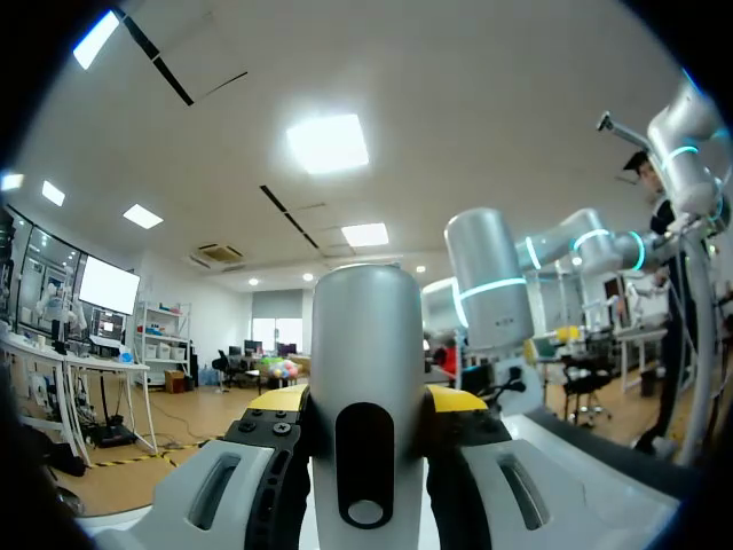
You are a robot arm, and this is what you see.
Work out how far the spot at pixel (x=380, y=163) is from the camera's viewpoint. roughly 214.5 centimetres
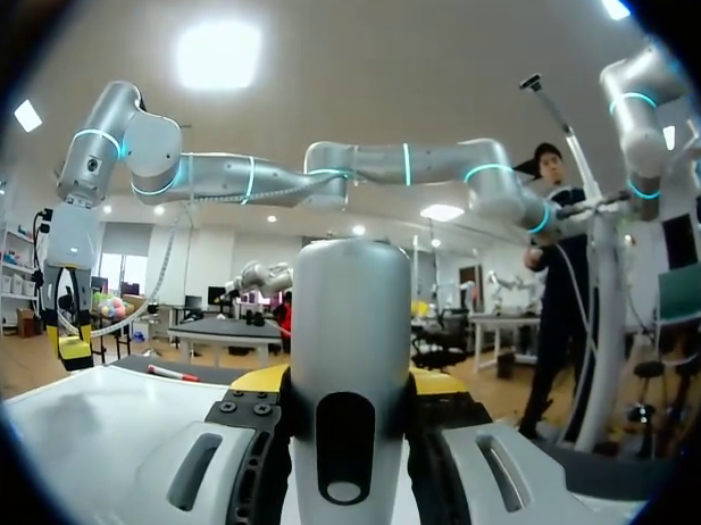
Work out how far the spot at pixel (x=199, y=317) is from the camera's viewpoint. roughly 360.6 centimetres
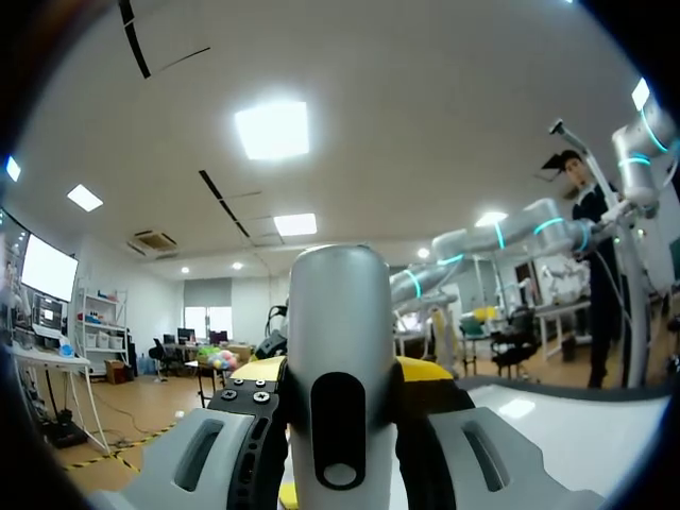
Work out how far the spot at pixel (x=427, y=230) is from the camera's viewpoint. roughly 403.4 centimetres
